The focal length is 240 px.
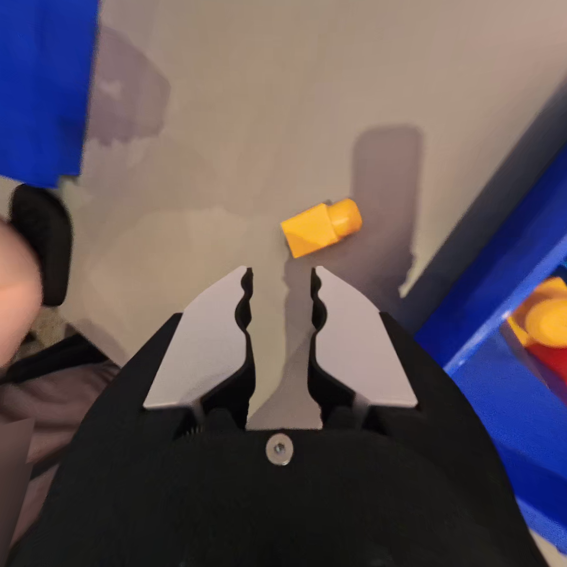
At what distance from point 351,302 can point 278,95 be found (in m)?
0.20

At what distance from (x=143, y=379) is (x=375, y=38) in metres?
0.26

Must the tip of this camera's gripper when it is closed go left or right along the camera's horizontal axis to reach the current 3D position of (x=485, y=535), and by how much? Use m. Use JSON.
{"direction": "right", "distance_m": 0.035}

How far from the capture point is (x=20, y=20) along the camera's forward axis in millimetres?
212

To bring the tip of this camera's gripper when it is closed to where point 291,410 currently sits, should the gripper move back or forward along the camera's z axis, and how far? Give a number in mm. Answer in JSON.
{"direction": "forward", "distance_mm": 123}

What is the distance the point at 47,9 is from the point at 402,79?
32.9 cm

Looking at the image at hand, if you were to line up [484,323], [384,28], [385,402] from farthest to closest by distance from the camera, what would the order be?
[384,28] > [484,323] > [385,402]

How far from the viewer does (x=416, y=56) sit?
16.7 cm

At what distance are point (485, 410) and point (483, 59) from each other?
0.25 metres

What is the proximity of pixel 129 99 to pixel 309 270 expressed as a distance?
0.28 m

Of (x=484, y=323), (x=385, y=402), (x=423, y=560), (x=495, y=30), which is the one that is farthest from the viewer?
(x=495, y=30)

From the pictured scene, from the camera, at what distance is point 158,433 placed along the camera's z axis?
56 millimetres

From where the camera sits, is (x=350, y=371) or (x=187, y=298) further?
(x=187, y=298)

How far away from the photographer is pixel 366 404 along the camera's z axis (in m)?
0.06

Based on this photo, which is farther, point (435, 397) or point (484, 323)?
point (484, 323)

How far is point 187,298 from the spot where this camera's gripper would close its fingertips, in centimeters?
19.1

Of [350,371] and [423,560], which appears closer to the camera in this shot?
[423,560]

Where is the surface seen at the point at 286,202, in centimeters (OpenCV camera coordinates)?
(0.3, -7.6, 22.3)

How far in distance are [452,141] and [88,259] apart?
0.45 meters

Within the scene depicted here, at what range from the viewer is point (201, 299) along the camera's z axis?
0.10 metres

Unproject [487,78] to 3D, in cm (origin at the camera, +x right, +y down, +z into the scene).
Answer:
(13.4, -13.4, 15.6)

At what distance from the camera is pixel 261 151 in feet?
0.73

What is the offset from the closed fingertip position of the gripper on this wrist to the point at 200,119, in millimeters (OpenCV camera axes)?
(-82, -158, 94)

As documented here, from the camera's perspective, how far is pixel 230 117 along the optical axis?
22.7 cm

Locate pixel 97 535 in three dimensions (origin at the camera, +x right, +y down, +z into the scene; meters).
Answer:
(-0.031, 0.042, 0.039)

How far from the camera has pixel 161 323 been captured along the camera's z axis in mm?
320

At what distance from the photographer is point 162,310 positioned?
31.4 cm
